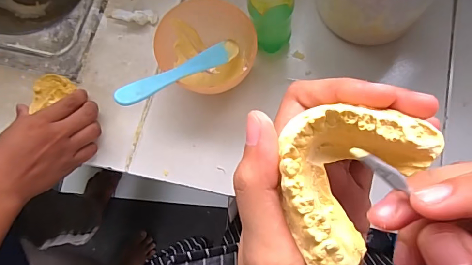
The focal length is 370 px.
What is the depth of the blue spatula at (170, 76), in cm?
43.0
